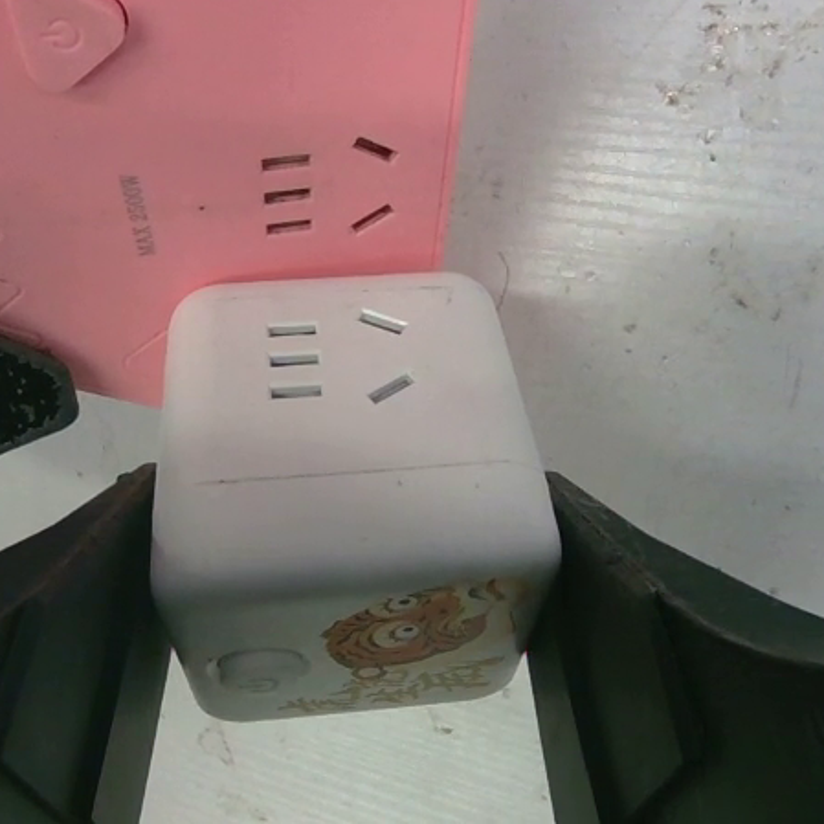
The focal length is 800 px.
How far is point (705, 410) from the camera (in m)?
0.181
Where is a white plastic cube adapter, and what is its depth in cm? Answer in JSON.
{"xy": [356, 540], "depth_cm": 10.4}
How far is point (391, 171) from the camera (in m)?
0.128
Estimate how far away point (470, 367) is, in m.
0.124
